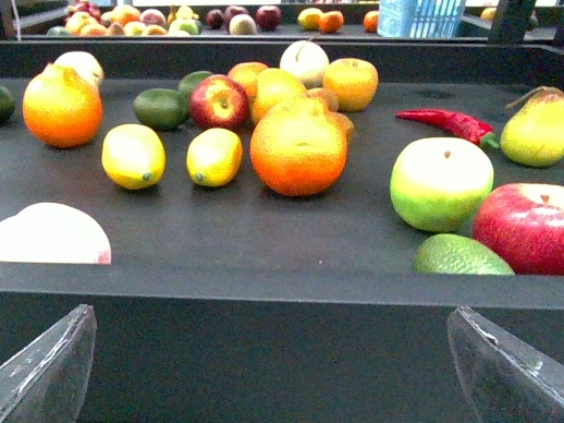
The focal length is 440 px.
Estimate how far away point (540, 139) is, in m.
0.47
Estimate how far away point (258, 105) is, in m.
0.59
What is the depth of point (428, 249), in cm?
28.8
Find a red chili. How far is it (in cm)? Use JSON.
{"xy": [444, 121], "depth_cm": 60.3}
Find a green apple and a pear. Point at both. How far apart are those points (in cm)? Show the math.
Green apple: pixel (440, 182), depth ≈ 34.0 cm
Pear: pixel (538, 128), depth ≈ 47.6 cm
Gap across the image ≈ 19.0 cm
Depth gap = 47.6 − 34.0 = 13.6 cm
Distance = √(gap across the image² + depth gap²) = √(19.0² + 13.6²) = 23.4 cm
